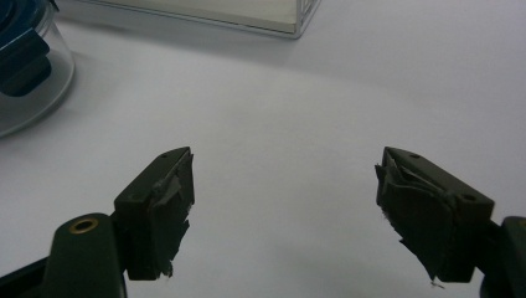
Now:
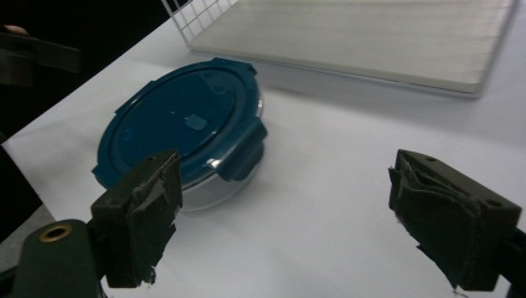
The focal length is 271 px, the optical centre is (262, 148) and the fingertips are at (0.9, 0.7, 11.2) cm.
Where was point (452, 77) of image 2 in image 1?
[276, 18]
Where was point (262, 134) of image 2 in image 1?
[44, 49]
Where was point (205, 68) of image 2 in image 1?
out of view
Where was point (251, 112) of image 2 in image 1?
[25, 20]
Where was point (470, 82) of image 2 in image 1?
[291, 22]
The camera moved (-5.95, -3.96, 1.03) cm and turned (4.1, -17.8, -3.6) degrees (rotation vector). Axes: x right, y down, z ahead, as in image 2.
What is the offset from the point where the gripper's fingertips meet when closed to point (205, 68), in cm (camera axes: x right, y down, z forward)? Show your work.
Same point in image 1: out of view, so can't triangulate
Estimated depth ≈ 25.8 cm
Right of the camera = (x − centre x) × depth ÷ focal length = (205 − 262) × 25.8 ÷ 271 = -5.4 cm
Down from the camera = (y − centre y) × depth ÷ focal length = (68 − 148) × 25.8 ÷ 271 = -7.6 cm
From the fingertips = (right, down, depth) − fingertips = (-5.4, -7.6, 25.8) − (0.9, 0.7, 11.2) = (-6.3, -8.3, 14.6) cm
If I closed now, would that point be between the fingertips? no
